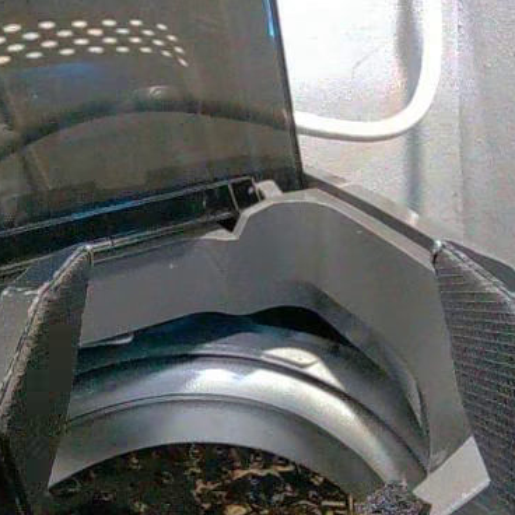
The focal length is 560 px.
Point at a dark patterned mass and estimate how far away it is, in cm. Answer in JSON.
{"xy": [269, 494], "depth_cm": 47.2}
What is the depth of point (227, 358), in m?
0.488
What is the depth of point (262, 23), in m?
0.436
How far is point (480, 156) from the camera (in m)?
0.718
